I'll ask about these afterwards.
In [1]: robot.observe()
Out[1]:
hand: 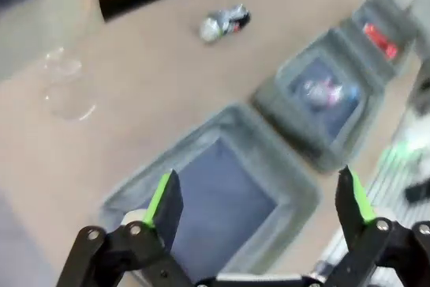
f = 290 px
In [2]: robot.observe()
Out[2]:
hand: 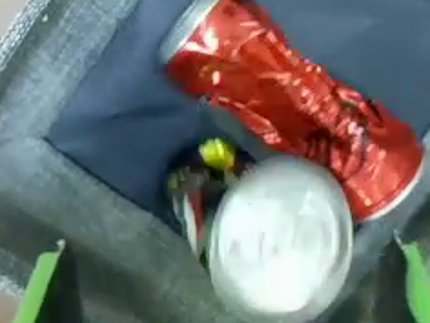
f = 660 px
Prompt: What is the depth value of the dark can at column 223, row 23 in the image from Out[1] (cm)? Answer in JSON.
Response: {"result_cm": 56.7}

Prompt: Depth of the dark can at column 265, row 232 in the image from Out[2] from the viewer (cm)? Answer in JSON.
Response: {"result_cm": 21.6}

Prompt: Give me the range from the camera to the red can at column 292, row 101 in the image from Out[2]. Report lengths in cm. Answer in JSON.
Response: {"result_cm": 30.0}

